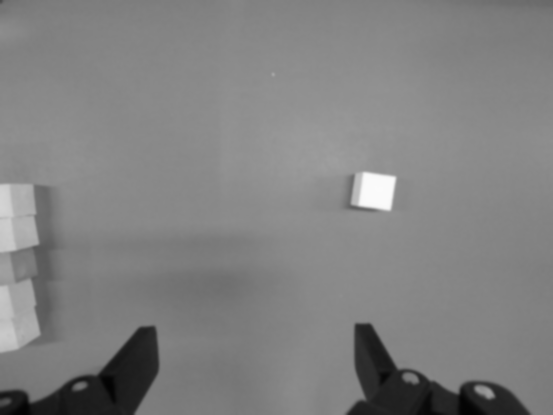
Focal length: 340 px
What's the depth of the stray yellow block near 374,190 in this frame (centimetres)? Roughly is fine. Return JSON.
{"estimate_cm": 59}
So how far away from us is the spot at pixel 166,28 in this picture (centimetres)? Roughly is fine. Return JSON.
{"estimate_cm": 62}
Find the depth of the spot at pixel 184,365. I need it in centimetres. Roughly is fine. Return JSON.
{"estimate_cm": 67}
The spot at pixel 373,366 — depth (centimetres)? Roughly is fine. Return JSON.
{"estimate_cm": 12}
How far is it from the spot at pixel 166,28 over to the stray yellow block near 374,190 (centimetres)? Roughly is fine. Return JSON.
{"estimate_cm": 49}
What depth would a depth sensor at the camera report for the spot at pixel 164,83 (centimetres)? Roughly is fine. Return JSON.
{"estimate_cm": 63}
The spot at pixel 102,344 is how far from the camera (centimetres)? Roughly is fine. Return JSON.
{"estimate_cm": 67}
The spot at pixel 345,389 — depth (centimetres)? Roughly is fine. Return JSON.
{"estimate_cm": 68}
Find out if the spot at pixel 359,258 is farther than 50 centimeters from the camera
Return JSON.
{"estimate": true}
